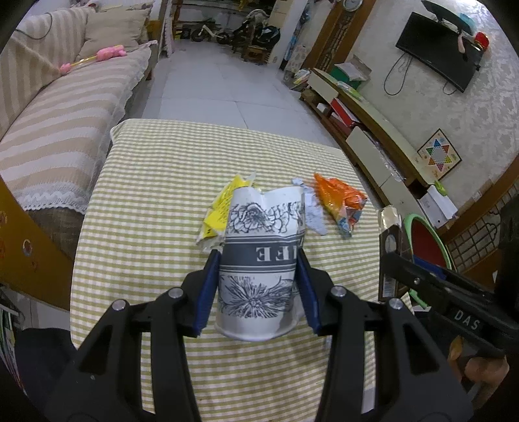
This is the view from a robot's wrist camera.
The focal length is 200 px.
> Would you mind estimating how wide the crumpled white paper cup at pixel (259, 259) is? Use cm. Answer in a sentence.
The width across the crumpled white paper cup at pixel (259, 259) works out to 4.0 centimetres.
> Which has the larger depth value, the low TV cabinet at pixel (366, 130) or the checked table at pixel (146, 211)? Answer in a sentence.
Of the low TV cabinet at pixel (366, 130) and the checked table at pixel (146, 211), the camera is farther from the low TV cabinet.
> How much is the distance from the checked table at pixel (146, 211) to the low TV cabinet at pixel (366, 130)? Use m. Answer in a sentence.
Going straight from the checked table at pixel (146, 211) to the low TV cabinet at pixel (366, 130) covers 1.579 metres.
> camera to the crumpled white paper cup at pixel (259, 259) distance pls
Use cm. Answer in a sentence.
The crumpled white paper cup at pixel (259, 259) lies at roughly 9.5 centimetres from the camera.
